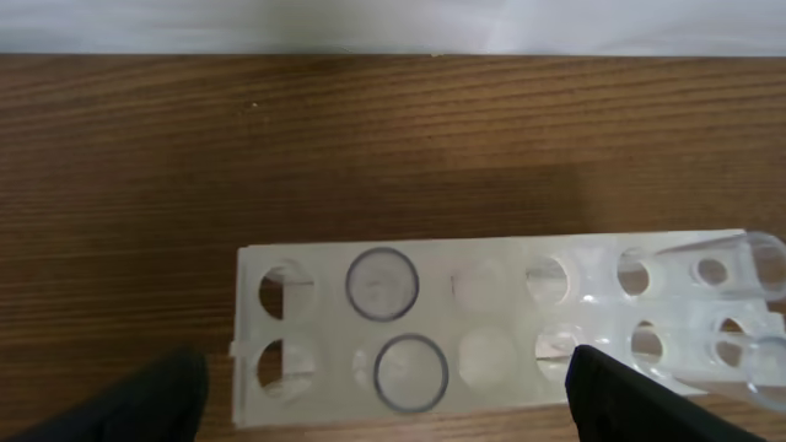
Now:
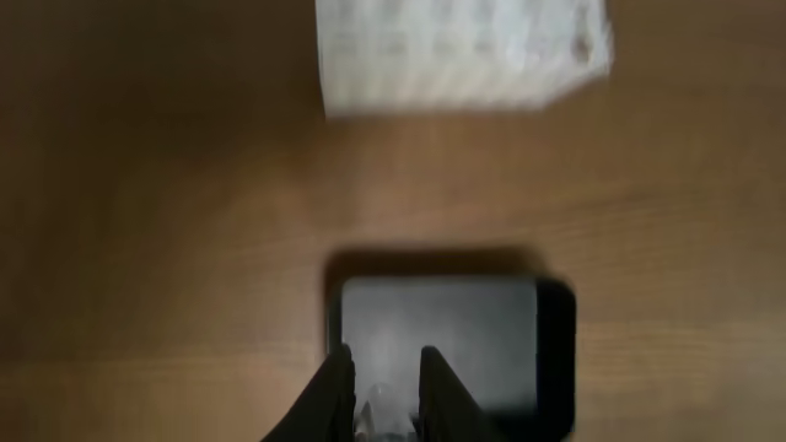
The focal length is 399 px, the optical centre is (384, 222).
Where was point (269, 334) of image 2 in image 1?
out of view
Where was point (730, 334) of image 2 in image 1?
out of view
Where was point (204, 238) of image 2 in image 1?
out of view
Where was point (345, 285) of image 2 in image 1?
out of view
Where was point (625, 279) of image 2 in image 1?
out of view
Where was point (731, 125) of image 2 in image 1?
out of view
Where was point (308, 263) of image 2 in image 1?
out of view
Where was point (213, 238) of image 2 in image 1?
out of view
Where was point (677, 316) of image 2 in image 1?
out of view
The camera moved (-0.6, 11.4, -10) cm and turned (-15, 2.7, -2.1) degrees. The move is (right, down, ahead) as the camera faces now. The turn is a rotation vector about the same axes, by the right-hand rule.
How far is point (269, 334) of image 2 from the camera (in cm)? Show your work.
In image 1: out of view, so can't triangulate
Depth ~ 30.9 cm
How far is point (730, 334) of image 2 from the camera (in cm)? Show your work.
In image 1: out of view, so can't triangulate
Depth ~ 35.9 cm
